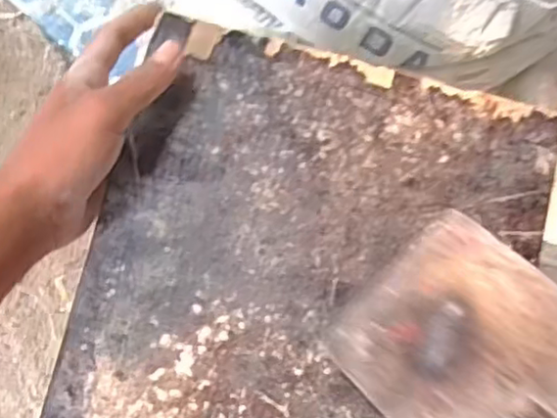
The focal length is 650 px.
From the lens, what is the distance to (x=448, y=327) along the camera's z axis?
352 millimetres

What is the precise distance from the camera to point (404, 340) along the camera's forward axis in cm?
35.1

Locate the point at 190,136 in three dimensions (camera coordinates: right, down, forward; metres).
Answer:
(-0.051, -0.040, 0.374)

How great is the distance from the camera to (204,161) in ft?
1.220

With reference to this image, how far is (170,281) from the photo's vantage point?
0.352 m

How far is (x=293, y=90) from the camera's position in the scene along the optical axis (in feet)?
1.279

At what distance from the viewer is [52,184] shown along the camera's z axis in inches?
12.76

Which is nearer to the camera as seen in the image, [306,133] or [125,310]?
[125,310]

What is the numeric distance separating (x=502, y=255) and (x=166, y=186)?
0.183 m

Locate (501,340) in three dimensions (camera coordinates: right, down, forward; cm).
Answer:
(11.3, 6.8, 34.8)

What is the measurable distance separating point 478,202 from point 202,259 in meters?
0.158

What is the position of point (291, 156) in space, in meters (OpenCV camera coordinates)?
(0.006, -0.029, 0.380)

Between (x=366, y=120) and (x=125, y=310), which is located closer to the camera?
(x=125, y=310)

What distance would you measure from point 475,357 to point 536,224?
9.0 cm

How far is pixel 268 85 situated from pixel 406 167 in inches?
3.59

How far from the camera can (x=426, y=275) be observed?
14.23 inches

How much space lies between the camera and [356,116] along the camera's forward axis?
391 mm

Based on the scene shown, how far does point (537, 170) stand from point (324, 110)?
0.408ft

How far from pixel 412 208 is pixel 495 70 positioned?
8.65 inches

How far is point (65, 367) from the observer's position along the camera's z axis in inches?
13.02
